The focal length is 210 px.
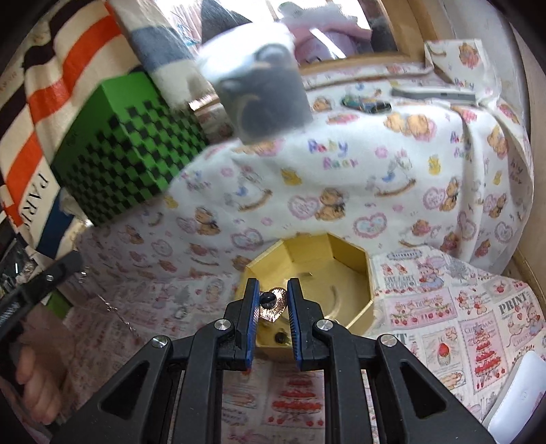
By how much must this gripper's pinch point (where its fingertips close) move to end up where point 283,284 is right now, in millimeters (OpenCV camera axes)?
(10, 23, 96)

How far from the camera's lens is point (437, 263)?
17.3cm

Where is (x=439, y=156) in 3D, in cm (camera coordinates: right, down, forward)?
(14.6, -6.5, 13.2)

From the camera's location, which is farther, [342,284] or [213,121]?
[213,121]

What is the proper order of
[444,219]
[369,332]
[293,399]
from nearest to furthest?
[293,399] → [369,332] → [444,219]

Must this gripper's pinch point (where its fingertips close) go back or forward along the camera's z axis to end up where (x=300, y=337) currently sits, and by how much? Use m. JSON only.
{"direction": "back", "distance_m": 0.054}

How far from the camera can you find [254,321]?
0.09 metres

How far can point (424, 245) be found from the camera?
0.648 feet

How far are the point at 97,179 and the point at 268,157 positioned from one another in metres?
0.20

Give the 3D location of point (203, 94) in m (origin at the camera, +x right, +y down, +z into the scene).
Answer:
(-0.078, -0.151, 0.189)

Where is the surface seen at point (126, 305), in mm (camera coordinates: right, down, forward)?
(-258, 132, 284)

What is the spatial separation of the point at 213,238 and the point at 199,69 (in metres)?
0.18

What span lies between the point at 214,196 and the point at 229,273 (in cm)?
11.8

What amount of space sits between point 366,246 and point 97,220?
352 mm

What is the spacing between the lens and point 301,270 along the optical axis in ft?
0.76

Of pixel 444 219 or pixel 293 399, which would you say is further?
pixel 444 219

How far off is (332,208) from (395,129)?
95mm

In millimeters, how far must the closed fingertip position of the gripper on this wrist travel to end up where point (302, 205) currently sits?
93

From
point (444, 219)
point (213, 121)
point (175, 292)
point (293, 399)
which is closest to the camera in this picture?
point (293, 399)

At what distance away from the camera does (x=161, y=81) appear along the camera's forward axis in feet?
0.51

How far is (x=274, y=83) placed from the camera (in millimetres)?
143

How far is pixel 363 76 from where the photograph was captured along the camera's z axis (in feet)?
0.62

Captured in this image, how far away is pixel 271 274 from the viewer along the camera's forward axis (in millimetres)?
233

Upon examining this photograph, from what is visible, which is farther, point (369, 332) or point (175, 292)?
point (175, 292)

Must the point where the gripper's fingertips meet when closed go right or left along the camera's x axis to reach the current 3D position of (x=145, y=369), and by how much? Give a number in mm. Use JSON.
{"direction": "left", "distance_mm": 46}

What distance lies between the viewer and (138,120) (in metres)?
0.15

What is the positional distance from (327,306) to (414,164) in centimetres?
15.0
